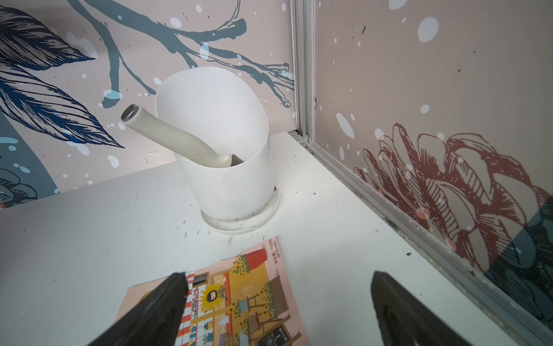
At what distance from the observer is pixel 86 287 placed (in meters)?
0.22

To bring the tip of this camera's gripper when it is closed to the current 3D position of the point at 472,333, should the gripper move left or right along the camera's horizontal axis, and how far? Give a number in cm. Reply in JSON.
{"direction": "right", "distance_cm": 16.6}

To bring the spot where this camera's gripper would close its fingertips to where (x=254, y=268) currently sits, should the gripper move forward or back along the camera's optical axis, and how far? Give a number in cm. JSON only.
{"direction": "forward", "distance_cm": 13.0}

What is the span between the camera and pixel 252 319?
18.4 cm

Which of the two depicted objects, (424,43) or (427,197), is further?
(427,197)

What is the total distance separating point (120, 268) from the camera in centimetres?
23.8

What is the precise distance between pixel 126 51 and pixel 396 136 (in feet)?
1.75

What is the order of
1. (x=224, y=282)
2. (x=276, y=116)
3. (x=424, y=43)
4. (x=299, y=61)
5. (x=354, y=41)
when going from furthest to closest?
1. (x=276, y=116)
2. (x=299, y=61)
3. (x=354, y=41)
4. (x=424, y=43)
5. (x=224, y=282)

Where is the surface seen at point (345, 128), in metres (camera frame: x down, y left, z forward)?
(-0.088, -0.151, 0.428)

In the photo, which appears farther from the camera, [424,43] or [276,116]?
[276,116]

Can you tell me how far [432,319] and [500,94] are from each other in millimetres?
258

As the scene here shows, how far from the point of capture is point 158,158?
19.16 inches

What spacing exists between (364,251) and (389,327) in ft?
0.54

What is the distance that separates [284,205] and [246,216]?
7.1cm

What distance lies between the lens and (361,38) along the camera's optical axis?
0.34 metres

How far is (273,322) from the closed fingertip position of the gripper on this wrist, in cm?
11.8

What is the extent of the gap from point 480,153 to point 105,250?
0.49 meters

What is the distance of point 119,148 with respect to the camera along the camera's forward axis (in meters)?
0.45

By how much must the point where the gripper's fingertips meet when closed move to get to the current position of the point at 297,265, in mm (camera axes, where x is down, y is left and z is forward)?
(51, -24, 130)

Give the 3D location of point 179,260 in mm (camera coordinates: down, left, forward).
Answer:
(103, 121, 241)

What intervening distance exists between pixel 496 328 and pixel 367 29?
1.256 ft

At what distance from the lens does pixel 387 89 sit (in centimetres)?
32.0

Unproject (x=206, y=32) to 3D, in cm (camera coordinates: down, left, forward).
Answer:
(-28.4, 15.4, 42.5)

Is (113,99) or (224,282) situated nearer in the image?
(224,282)

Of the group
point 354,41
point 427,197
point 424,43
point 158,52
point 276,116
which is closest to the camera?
point 424,43

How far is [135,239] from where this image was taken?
0.27m

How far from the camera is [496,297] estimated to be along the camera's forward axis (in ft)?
0.67
